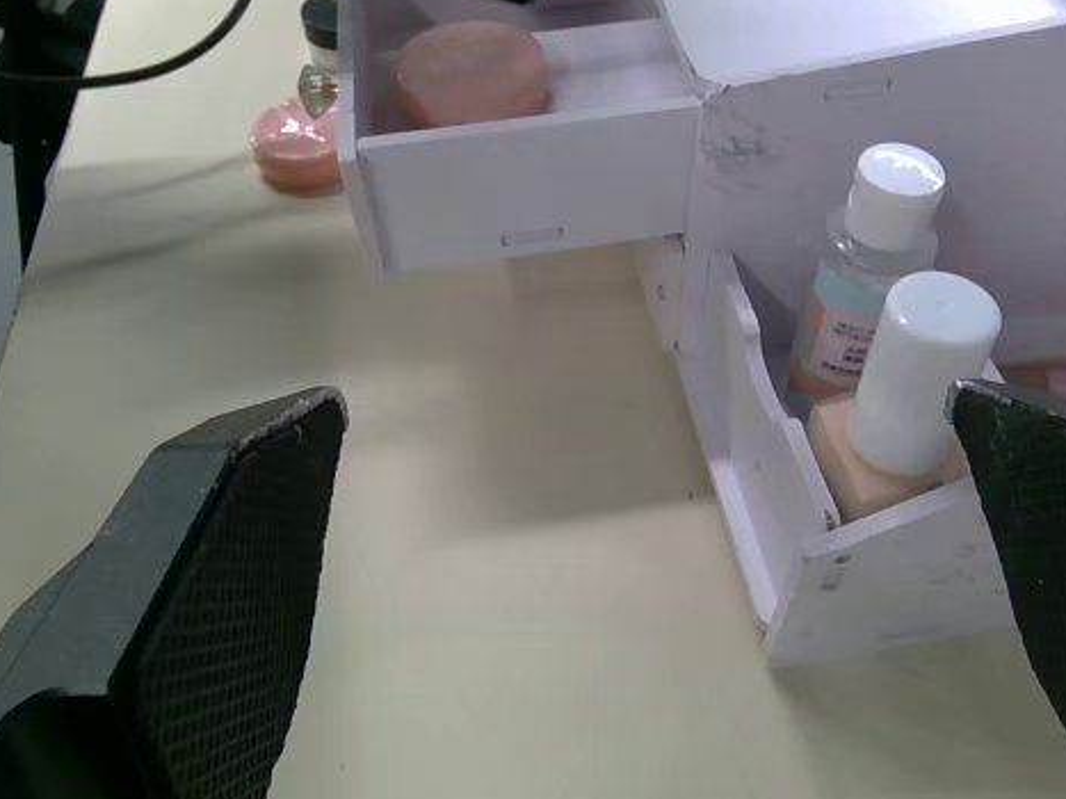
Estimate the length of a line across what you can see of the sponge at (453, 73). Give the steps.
Actual size ≈ 5.3 cm
Endpoints: (398, 80), (546, 64)
Apparent size = √((546 − 398)² + (80 − 64)²) = 149 px
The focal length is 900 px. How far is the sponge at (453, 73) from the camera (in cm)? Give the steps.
Depth = focal length × actual size / apparent size = 900 × 5.3 / 149 = 32.0 cm
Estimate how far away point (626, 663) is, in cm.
25.7
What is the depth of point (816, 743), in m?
0.24
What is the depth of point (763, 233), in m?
0.28
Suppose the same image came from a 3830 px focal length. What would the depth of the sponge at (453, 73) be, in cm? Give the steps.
Depth = focal length × actual size / apparent size = 3830 × 5.3 / 149 = 136.2 cm
